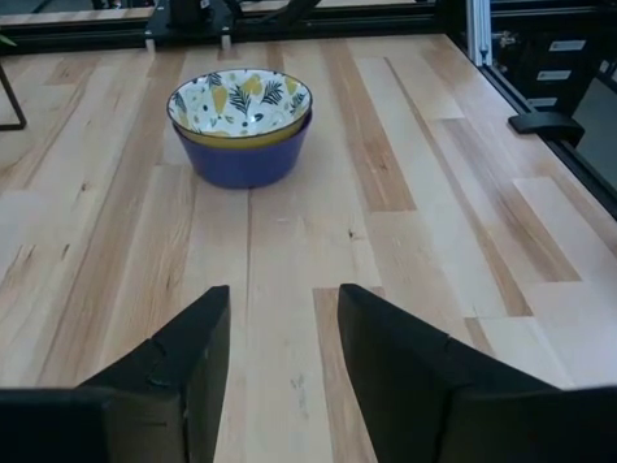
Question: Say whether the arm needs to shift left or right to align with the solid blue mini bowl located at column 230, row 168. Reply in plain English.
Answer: The solid blue mini bowl located at column 230, row 168 lies to the gripper's left.

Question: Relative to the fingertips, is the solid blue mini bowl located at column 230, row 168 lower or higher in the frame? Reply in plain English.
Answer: The solid blue mini bowl located at column 230, row 168 is higher in the frame.

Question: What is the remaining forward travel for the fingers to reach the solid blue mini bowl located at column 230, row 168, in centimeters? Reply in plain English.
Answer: Ignoring sideways offset, the solid blue mini bowl located at column 230, row 168 is ahead of the fingertips along the gripper's pointing direction by 23.7 cm.

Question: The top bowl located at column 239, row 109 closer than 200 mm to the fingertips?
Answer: no

